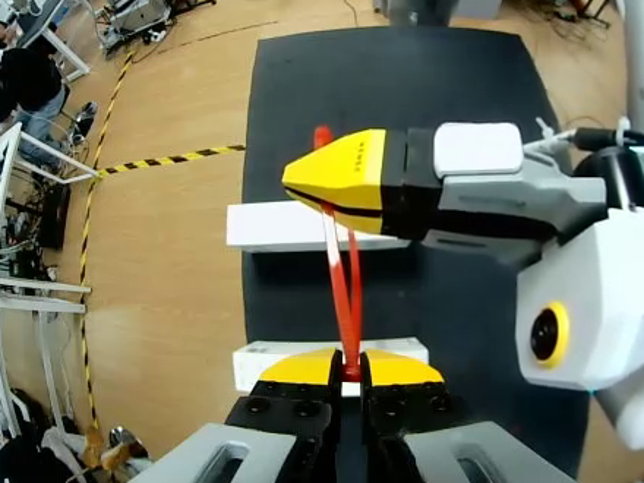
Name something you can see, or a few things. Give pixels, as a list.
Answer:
- thin red flat tape [344, 296]

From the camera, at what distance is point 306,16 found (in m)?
1.57

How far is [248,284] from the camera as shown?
1.818ft

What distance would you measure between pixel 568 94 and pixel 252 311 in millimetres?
2021

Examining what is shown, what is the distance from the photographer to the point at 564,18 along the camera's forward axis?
1.32 meters

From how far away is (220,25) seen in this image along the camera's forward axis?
1.66m

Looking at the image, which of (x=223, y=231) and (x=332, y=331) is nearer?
(x=332, y=331)

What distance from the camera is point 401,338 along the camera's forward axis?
0.50m

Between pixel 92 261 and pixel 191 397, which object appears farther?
pixel 92 261

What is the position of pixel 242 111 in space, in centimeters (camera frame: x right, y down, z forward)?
(-43.6, -67.3, 150.5)

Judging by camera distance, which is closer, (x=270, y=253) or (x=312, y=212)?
(x=312, y=212)

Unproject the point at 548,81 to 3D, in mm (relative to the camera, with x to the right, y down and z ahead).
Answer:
(1336, -946, 1301)

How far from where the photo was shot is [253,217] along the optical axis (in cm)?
45.3

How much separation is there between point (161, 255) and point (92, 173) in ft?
2.54

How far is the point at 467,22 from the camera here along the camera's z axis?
1.43 m

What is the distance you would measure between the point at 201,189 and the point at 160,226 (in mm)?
304

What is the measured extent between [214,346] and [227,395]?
250 mm

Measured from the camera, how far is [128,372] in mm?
1395
